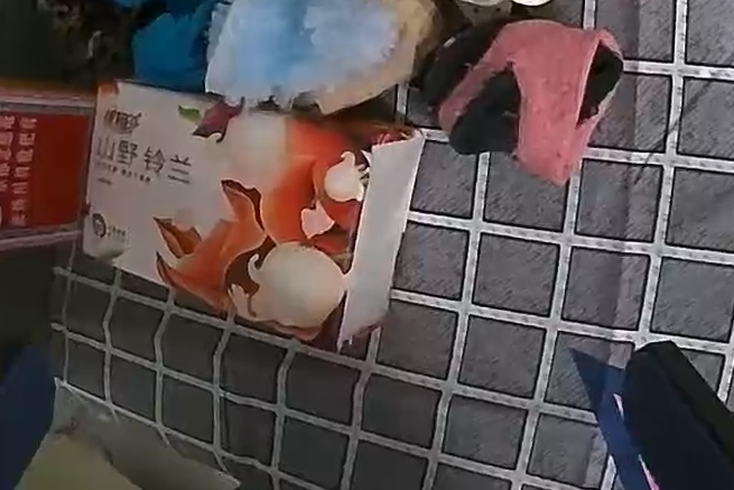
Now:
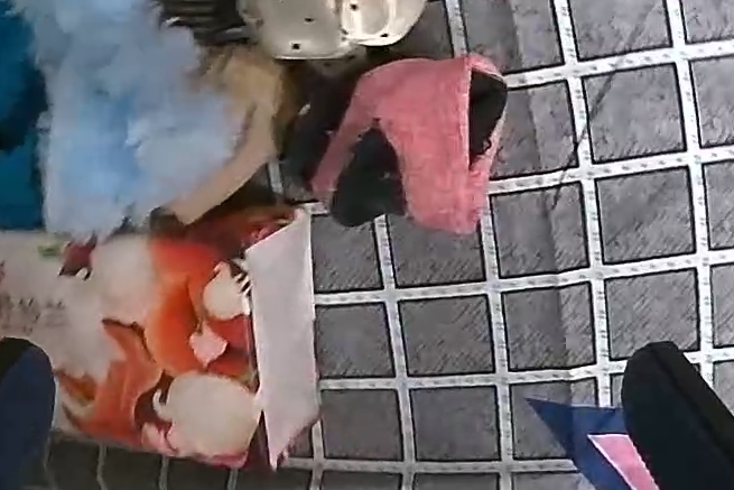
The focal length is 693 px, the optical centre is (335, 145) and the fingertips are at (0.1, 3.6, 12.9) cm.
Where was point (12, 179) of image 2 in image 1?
[172, 43]
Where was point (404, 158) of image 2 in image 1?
[525, 102]
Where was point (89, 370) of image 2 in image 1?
[195, 225]
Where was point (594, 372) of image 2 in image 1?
[633, 338]
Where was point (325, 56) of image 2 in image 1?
[478, 2]
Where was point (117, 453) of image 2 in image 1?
[180, 322]
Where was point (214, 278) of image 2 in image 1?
[339, 163]
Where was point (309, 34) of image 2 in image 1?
out of view
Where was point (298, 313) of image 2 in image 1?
[393, 222]
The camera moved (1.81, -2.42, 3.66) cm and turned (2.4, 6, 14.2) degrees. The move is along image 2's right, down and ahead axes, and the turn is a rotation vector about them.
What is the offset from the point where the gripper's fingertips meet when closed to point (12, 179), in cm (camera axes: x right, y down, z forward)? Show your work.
In image 1: (172, 43)
Lens distortion: too large to triangulate
Depth ~ 25.1 cm
Right of the camera ~ -12.7 cm
Down from the camera ~ 1.3 cm
From the fingertips = (right, down, depth) - fingertips = (-12.7, 1.3, 25.1) - (0.1, 3.6, 12.9) = (-12.8, -2.3, 12.2) cm
Would closing now pinch that exact spot? no
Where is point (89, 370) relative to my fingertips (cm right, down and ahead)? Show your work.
In image 1: (195, 225)
Lens distortion: too large to triangulate
Depth ~ 25.3 cm
Right of the camera ~ -9.8 cm
Down from the camera ~ 8.9 cm
From the fingertips = (right, down, depth) - fingertips = (-9.8, 8.9, 25.3) - (0.1, 3.6, 12.9) = (-9.9, 5.3, 12.4) cm
Would closing now pinch that exact spot? no
